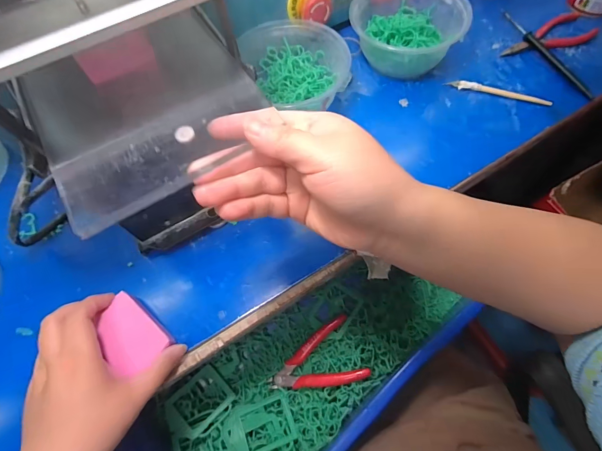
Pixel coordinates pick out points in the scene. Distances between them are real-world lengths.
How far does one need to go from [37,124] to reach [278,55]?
279 millimetres

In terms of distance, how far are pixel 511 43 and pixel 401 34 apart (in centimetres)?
16.6

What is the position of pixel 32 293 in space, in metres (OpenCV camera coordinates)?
(-0.267, 0.067, 0.354)

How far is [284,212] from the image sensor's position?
231mm

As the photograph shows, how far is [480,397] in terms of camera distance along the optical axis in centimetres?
43.3

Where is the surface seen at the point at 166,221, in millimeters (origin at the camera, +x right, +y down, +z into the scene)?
(-130, -4, 340)

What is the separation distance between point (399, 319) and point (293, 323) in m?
0.14

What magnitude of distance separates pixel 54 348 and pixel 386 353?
331 millimetres

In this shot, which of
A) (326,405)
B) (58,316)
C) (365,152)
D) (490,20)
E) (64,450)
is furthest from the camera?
(490,20)

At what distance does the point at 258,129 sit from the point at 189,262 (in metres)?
0.20

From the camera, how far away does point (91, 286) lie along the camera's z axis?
34.8cm

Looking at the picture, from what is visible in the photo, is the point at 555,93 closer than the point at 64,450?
No

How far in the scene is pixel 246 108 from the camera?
0.23m

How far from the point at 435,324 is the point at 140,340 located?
0.34 m

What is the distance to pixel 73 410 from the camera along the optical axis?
24.9cm

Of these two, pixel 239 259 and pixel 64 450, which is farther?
pixel 239 259

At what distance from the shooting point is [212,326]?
32.2 cm

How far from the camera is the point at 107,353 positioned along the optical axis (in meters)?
0.30

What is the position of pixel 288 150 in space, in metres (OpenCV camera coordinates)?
(-0.007, -0.042, 0.192)

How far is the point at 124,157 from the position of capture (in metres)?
0.21

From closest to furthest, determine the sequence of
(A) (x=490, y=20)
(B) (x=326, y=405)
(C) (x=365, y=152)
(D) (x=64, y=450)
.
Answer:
1. (C) (x=365, y=152)
2. (D) (x=64, y=450)
3. (B) (x=326, y=405)
4. (A) (x=490, y=20)

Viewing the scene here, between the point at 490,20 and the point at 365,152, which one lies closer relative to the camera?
the point at 365,152

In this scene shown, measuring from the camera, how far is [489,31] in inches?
17.93
